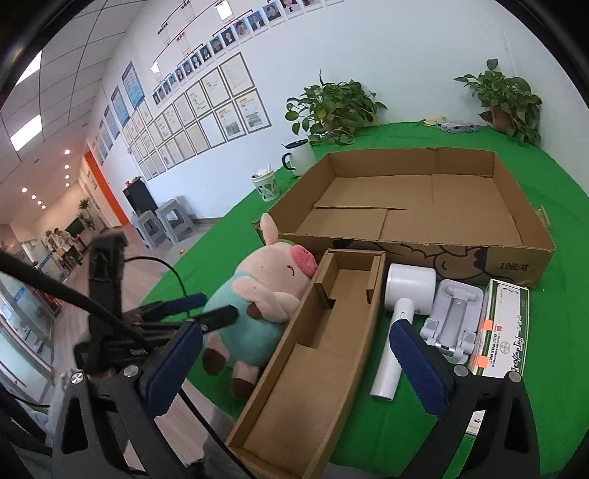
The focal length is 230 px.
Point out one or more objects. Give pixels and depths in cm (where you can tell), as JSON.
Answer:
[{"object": "large shallow cardboard box", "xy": [405, 206], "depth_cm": 43.3}, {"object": "grey folding stand", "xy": [452, 316], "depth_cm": 21.7}, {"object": "narrow open cardboard box", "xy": [324, 369]}, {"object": "white-green carton", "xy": [504, 331]}]

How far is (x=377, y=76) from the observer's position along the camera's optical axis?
90.3cm

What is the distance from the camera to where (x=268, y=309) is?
8.96 inches

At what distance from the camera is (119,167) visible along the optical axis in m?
3.073

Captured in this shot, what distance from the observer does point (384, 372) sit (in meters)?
0.201

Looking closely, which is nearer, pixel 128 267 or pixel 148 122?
pixel 148 122

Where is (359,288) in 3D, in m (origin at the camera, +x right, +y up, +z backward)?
(0.087, -0.044, -0.293)

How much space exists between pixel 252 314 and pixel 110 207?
6.271 m

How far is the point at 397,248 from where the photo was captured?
0.280 meters

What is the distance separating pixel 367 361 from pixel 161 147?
2.998 m

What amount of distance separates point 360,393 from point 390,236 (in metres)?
0.271

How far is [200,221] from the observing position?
9.256 ft

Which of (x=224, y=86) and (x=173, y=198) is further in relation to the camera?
(x=173, y=198)

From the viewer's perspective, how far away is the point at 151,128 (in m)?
2.041

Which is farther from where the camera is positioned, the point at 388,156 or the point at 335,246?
the point at 388,156

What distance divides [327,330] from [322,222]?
266 mm

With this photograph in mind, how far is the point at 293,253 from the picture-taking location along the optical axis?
29.1 centimetres

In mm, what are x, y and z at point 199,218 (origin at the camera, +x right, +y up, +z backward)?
(-1273, 491, -2799)
